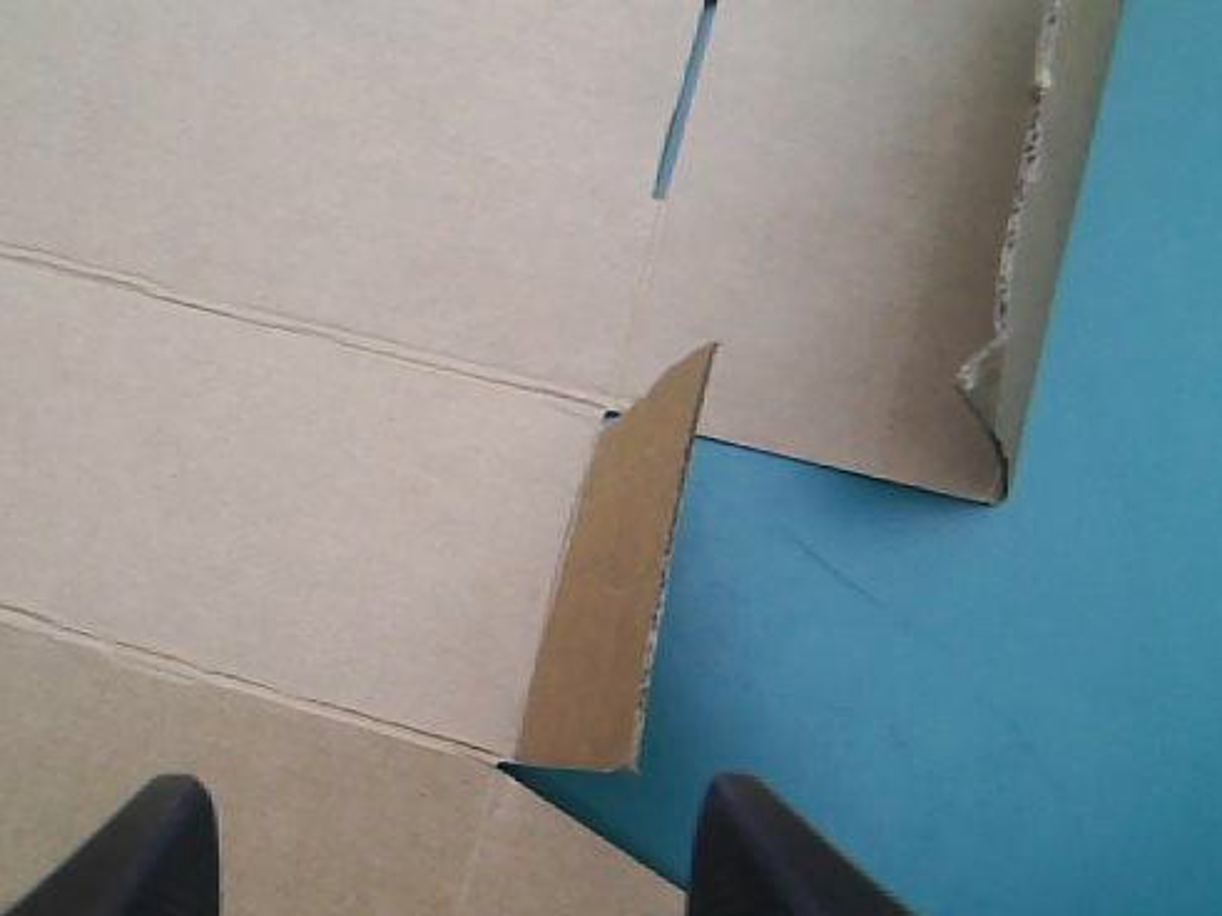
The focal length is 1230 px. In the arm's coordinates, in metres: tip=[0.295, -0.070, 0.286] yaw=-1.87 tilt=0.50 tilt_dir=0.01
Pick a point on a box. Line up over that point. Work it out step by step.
Box: at (140, 449)
Spot straight below the gripper: (550, 760)
Gap right in the picture ≈ -0.120 m
Gap up in the picture ≈ 0.081 m
Picture right, in the arm's axes = (cos(yaw), sin(yaw)) = (cos(-1.87), sin(-1.87)) = (-0.295, -0.956)
Picture up, in the arm's axes = (-sin(yaw), cos(yaw)) = (0.956, -0.295)
Move = gap right * picture right + gap up * picture up = -0.120 * (-0.295, -0.956) + 0.081 * (0.956, -0.295) = (0.113, 0.091) m
New position = tip + move = (0.295, -0.070) + (0.113, 0.091) = (0.408, 0.021) m
Length of the move = sqrt(0.113^2 + 0.091^2) = 0.145 m
Lined up before the move (within 0.02 m)? 0.145 >= 0.02, so no
